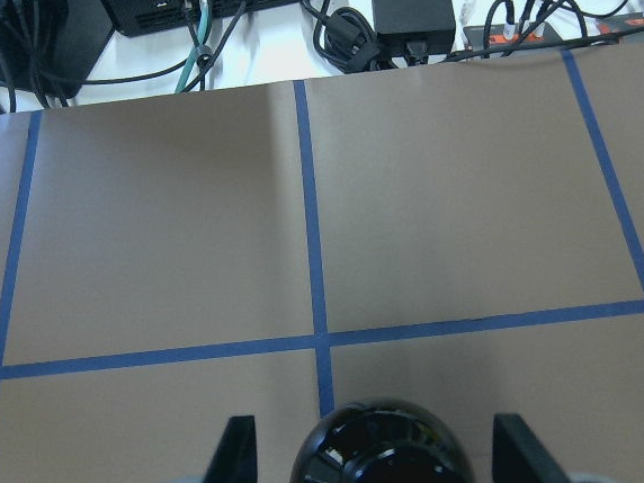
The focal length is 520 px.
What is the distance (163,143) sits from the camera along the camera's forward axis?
0.455 meters

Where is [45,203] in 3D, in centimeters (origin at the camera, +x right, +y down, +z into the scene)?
(-23.0, -3.2, 43.9)

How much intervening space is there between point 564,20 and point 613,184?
23.3cm

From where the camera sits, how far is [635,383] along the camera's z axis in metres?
0.347

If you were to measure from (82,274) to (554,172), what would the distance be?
15.05 inches

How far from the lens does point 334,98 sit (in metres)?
0.461

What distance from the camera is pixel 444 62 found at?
1.538ft

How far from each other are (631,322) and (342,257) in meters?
0.211

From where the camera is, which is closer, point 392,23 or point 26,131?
point 26,131

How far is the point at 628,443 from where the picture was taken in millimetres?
332

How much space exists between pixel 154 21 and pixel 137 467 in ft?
1.510

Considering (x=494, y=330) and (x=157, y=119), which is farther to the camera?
(x=157, y=119)

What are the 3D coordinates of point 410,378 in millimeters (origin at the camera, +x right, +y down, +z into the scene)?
(61, 95, 359)

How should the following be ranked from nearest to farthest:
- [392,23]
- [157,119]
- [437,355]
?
1. [437,355]
2. [157,119]
3. [392,23]

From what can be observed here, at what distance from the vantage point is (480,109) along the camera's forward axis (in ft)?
1.460

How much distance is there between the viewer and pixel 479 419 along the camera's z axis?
345mm

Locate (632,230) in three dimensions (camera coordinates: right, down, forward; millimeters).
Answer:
(236, -9, 391)

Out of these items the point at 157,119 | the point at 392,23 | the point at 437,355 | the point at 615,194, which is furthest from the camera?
the point at 392,23

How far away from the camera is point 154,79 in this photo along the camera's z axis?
22.00 inches

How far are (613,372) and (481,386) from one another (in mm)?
91

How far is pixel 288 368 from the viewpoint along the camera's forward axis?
0.368 meters

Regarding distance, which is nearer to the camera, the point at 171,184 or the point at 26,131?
the point at 171,184

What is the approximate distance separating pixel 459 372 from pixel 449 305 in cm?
4.8
